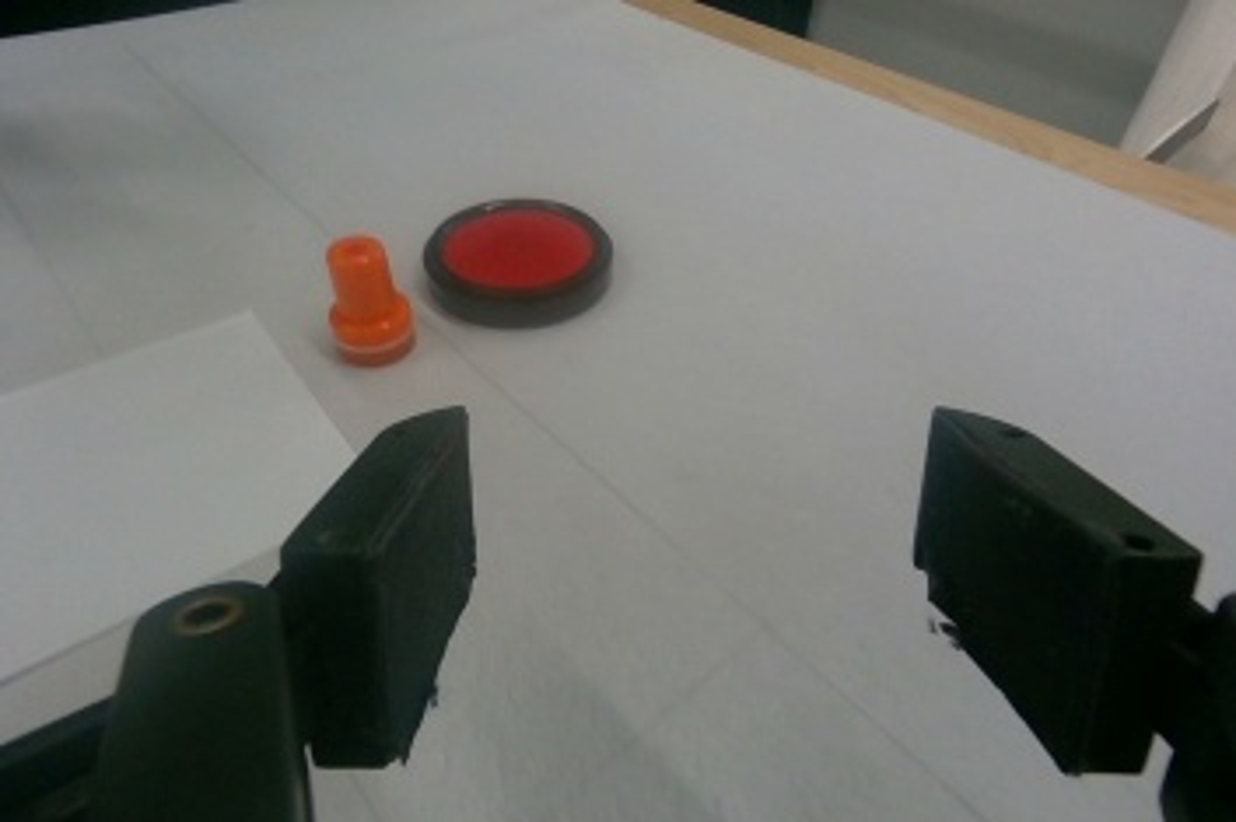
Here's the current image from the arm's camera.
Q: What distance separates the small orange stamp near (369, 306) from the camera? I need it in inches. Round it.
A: Roughly 9 inches from the viewpoint.
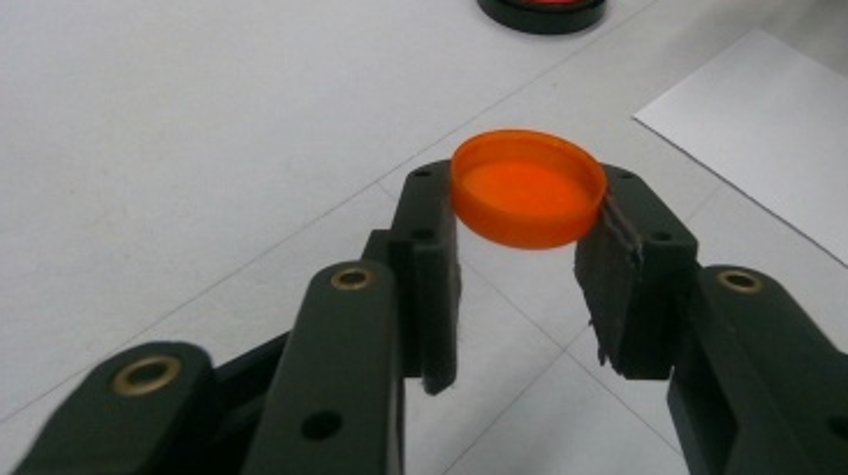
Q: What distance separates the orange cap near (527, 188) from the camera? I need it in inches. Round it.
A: Roughly 4 inches from the viewpoint.
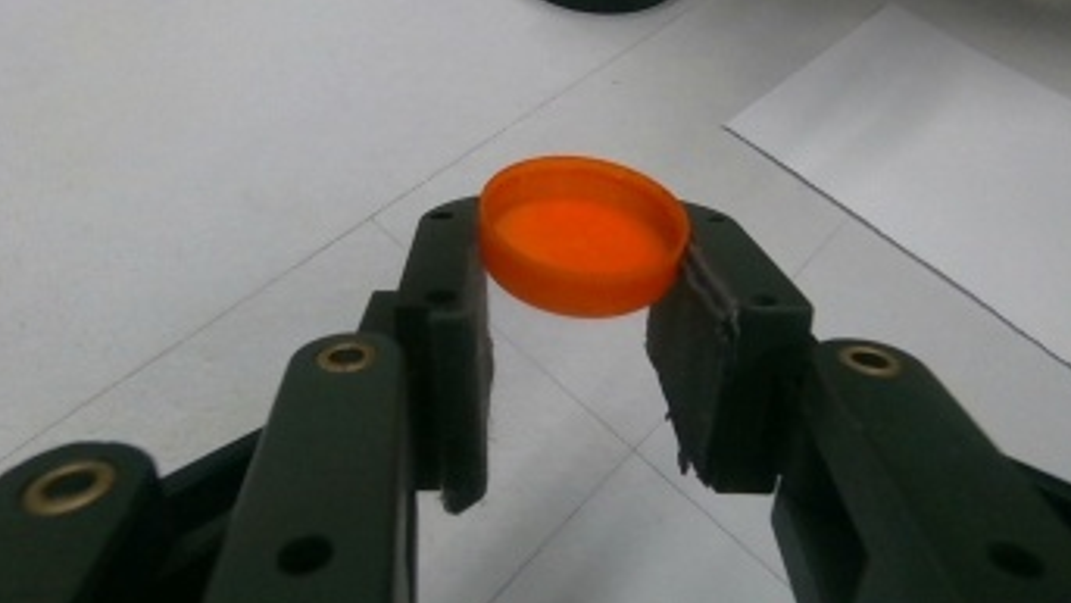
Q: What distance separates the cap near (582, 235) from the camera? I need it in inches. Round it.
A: Roughly 4 inches from the viewpoint.
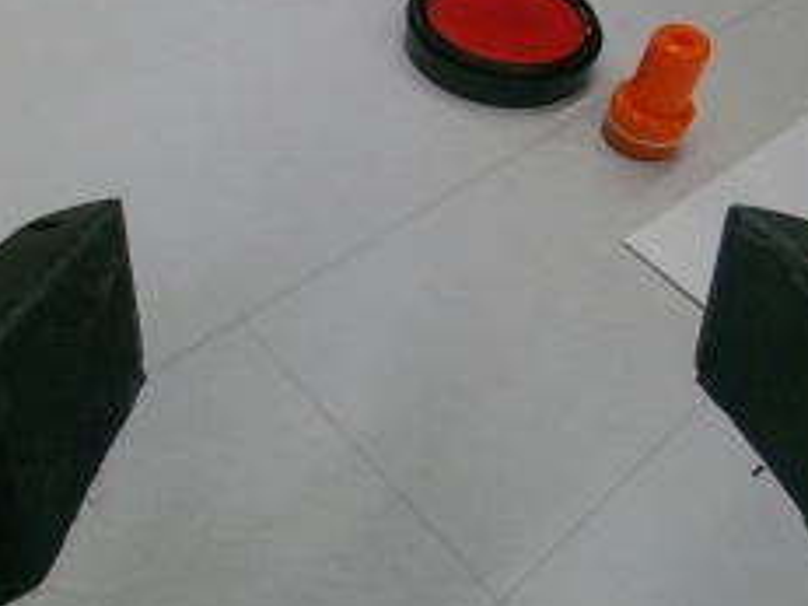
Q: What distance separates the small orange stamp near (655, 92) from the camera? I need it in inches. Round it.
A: Roughly 9 inches from the viewpoint.
